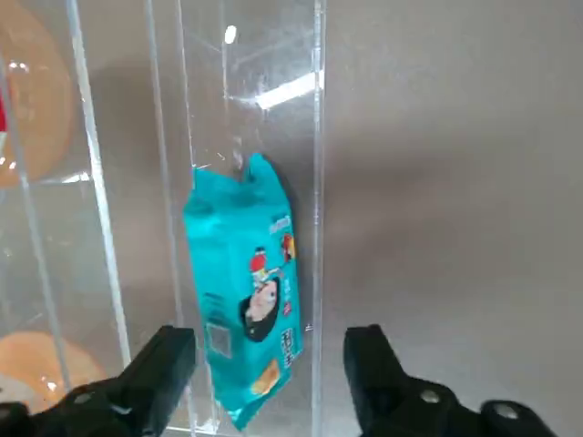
width of the teal packet at 240,229, in millimeters? A rough figure will do.
Roughly 52 millimeters.
distance the teal packet at 240,229 and the barcode label at 219,336
Measure in millimeters. A rough figure will do.
Roughly 52 millimeters.
Give me the depth of the barcode label at 219,336. Measure in millimeters. A rough figure will do.
Roughly 163 millimeters.
